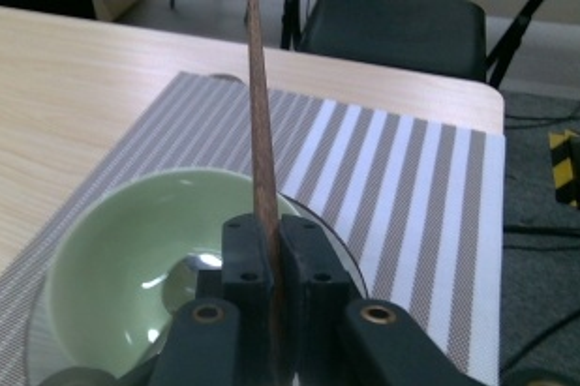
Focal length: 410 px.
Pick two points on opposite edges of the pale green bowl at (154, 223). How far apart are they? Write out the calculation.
Actual size ≈ 10.8 cm
Edges: (65, 351), (196, 170)
Size in pixels = √((196 - 65)² + (351 - 170)²) = 223 px
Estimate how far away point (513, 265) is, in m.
0.977
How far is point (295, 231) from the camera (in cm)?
9.7
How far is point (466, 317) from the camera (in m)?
0.234
